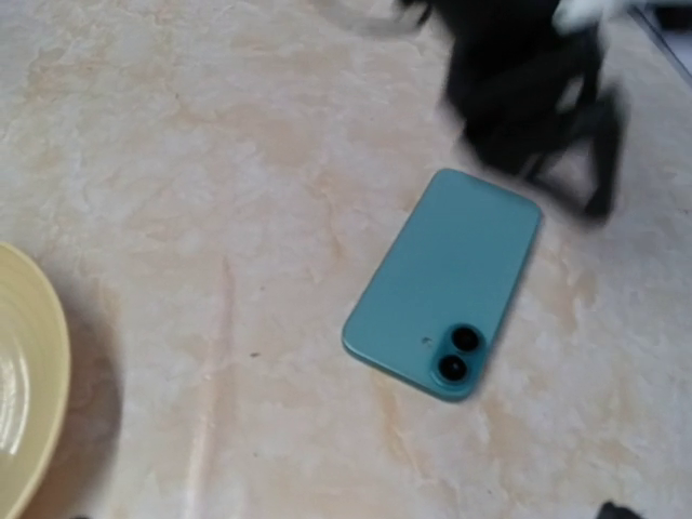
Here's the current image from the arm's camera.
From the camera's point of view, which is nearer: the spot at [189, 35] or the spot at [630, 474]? Looks like the spot at [630, 474].
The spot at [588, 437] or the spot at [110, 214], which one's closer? The nearer one is the spot at [588, 437].
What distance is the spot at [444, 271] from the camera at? The spot at [444, 271] sits about 30.3 centimetres away.
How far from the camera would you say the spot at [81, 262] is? Its depth is about 29.8 centimetres.
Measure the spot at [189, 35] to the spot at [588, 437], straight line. Straight line: 42.4 centimetres.
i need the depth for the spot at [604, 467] The camera is 24.1 centimetres from the spot at [604, 467].
